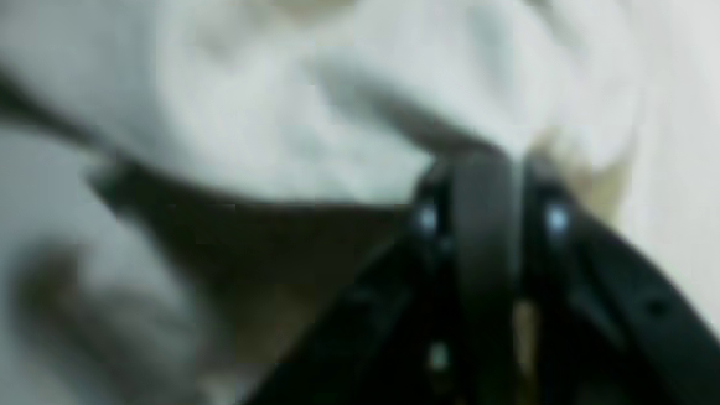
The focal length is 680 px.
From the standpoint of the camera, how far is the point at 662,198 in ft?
0.728

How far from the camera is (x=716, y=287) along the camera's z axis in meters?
0.207

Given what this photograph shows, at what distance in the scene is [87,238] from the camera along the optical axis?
9.47 inches

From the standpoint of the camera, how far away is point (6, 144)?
25.8 cm

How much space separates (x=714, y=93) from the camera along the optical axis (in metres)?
0.235

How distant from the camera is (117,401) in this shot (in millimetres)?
221

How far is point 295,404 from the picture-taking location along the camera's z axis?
7.1 cm
